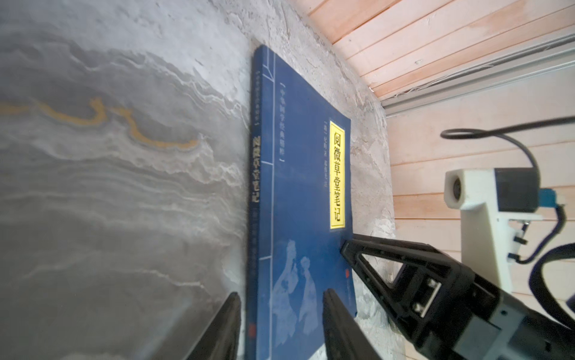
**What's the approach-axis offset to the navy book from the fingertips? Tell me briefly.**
6.4 centimetres from the fingertips.

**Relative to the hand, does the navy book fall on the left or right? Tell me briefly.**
Easy: right.

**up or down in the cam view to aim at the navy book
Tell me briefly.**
The gripper should go up.

